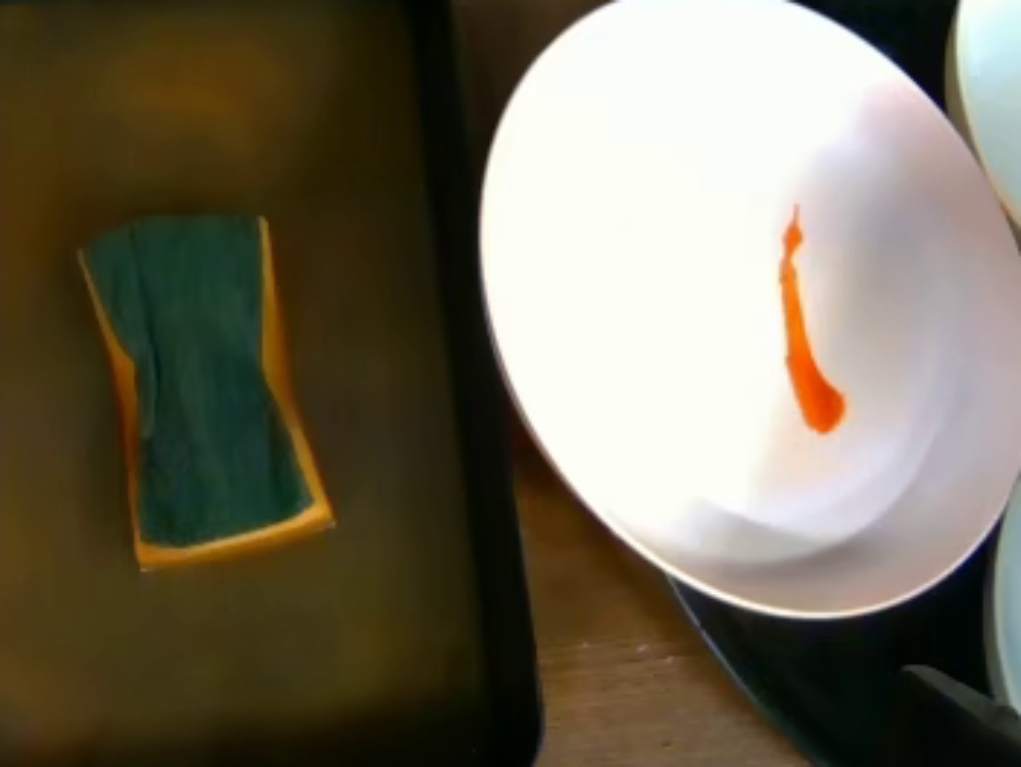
Which half of the frame is the worse place to drop a tool that must not touch the sponge seen at x=202, y=386, right or left? -> left
Suppose a sheet of paper hides the photo's right half. Would most of the sponge seen at x=202, y=386 be hidden? -> no
